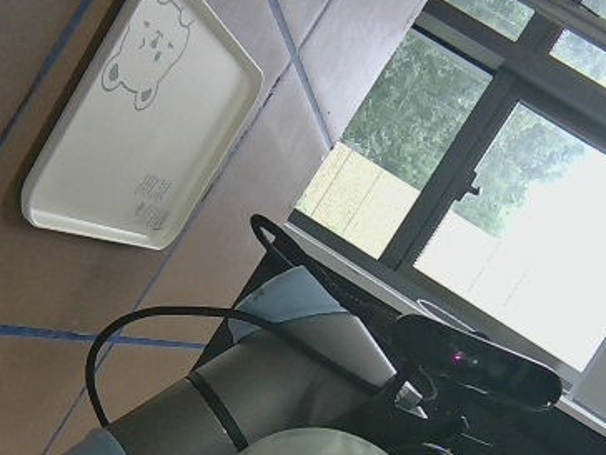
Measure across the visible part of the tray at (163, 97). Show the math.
True span ≈ 22.3 cm
Opposite edges: (86, 236), (213, 14)
Span in the image = √((213 − 86)² + (236 − 14)²) = 256 px
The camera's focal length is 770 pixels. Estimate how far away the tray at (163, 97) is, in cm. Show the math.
Depth = focal length × true span / span in the image = 770 × 22.3 / 256 = 67.1 cm
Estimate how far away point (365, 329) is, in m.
0.497
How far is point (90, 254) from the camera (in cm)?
73.4
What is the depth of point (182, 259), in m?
0.967
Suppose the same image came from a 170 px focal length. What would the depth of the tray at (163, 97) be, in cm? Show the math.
Depth = focal length × true span / span in the image = 170 × 22.3 / 256 = 14.8 cm
